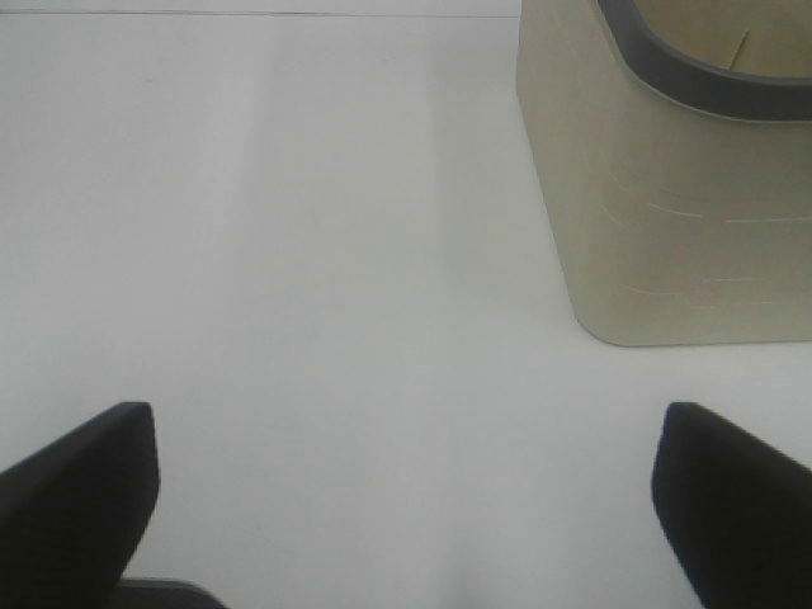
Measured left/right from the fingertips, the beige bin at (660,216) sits 5.1 in to the right.
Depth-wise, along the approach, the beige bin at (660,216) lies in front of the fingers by 8.0 in.
